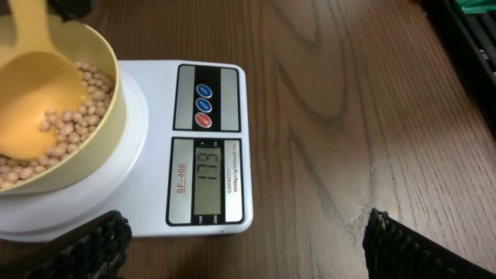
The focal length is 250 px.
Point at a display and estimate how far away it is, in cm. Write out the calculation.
Location: (209, 156)
Endpoints: (207, 147), (207, 214)
Apparent span = 214 - 147 = 67 px
Physical span ≈ 5.2 cm
Distance = focal length · physical span / apparent span = 250 · 5.2 / 67 = 19.4 cm
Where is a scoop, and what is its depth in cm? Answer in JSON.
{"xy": [42, 85], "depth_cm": 17.0}
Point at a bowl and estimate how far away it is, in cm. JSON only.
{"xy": [80, 43], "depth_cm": 17.9}
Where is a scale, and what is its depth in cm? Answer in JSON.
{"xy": [173, 177], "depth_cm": 18.8}
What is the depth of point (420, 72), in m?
0.274
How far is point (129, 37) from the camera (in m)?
0.272
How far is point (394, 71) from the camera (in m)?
0.273
